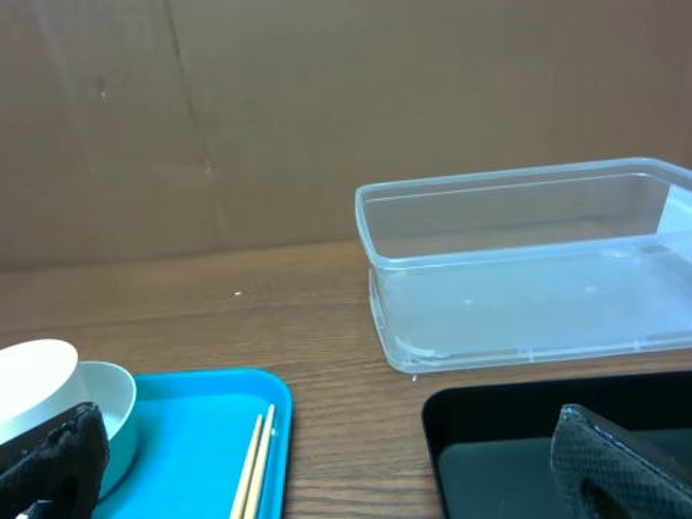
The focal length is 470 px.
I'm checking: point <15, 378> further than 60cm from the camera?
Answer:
no
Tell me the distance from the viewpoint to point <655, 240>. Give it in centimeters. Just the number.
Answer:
33
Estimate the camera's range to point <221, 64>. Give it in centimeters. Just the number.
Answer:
53
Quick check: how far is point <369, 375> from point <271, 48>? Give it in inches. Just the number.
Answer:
15
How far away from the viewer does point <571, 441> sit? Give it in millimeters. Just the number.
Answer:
90
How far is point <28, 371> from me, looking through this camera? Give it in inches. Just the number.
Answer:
11
